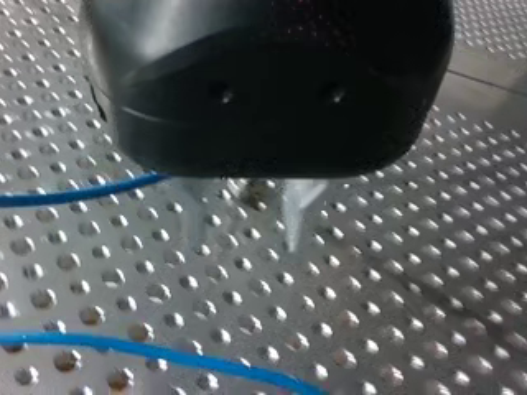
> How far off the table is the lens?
17 centimeters
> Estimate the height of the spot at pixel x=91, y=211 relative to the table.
0 centimeters
